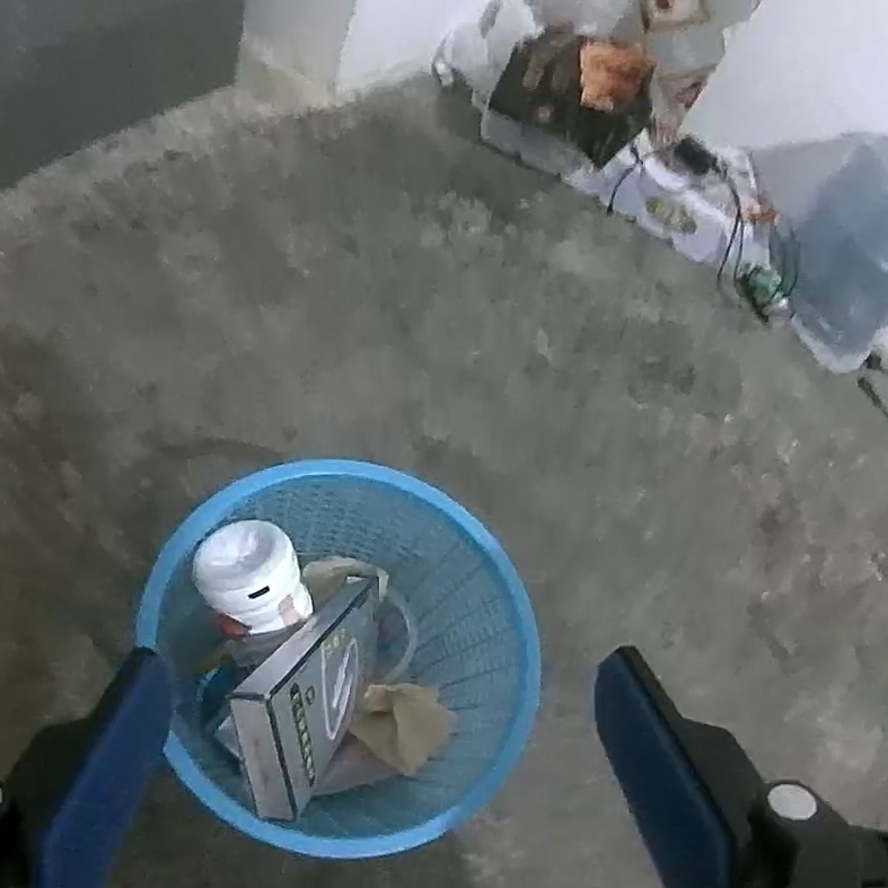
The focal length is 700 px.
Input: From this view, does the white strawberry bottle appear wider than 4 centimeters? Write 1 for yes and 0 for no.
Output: 1
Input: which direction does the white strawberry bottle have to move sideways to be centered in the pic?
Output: Right.
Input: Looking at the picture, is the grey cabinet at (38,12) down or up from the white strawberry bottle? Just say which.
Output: Up.
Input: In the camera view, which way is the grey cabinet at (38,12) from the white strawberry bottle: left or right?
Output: Left.
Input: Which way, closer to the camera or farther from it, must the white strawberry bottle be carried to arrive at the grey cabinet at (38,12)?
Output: Farther.
